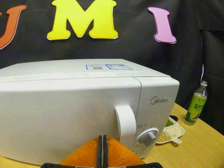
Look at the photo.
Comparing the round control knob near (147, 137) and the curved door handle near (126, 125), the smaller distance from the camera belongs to the curved door handle.
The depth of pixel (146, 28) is 560 millimetres.
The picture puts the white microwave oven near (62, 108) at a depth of 119 millimetres.
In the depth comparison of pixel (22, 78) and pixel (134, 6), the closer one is pixel (22, 78).
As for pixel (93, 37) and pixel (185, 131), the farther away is pixel (93, 37).
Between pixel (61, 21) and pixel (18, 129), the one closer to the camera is pixel (18, 129).
